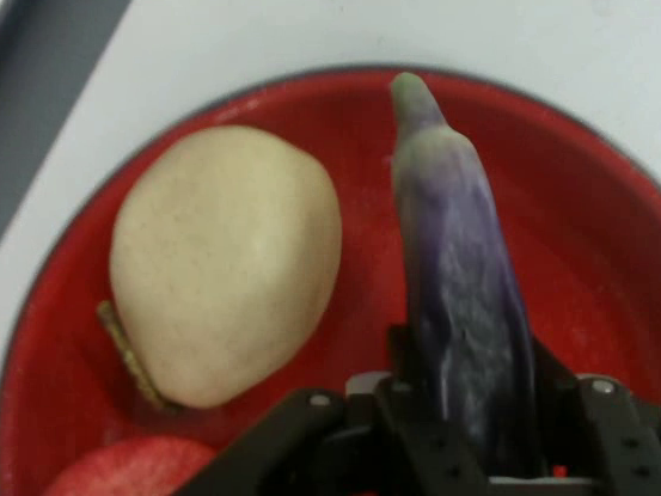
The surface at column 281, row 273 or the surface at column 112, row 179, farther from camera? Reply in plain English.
The surface at column 112, row 179 is the farther one.
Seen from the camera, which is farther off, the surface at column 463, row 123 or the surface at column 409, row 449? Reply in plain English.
Probably the surface at column 463, row 123.
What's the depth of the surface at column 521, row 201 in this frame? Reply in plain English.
Its depth is about 257 mm.
